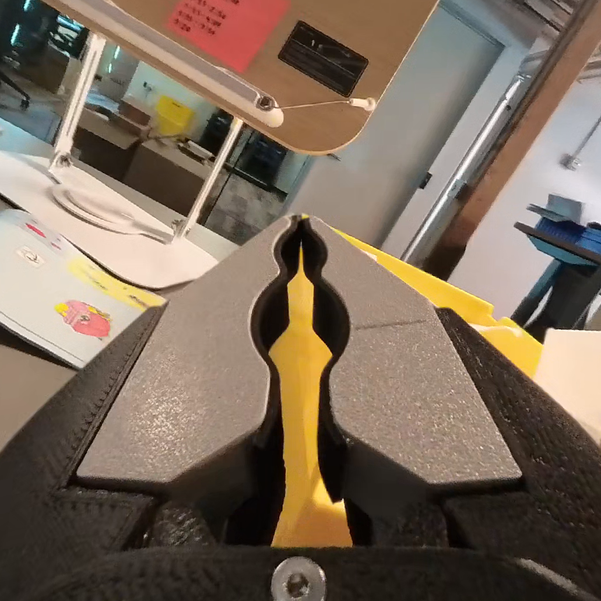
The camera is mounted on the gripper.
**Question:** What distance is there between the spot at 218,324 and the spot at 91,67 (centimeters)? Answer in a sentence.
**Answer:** The spot at 91,67 lies at a distance from the spot at 218,324 of about 43.1cm.

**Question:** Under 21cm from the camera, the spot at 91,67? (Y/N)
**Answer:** N.

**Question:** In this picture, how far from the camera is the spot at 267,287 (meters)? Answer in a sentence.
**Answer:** The depth of the spot at 267,287 is 0.103m.

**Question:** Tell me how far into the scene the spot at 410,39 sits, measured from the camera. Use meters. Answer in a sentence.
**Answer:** From the lens, the spot at 410,39 is about 0.390m away.

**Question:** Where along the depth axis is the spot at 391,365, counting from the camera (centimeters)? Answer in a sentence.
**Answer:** The estimated depth of the spot at 391,365 from the camera is 8.4cm.

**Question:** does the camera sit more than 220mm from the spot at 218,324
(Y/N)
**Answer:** N.

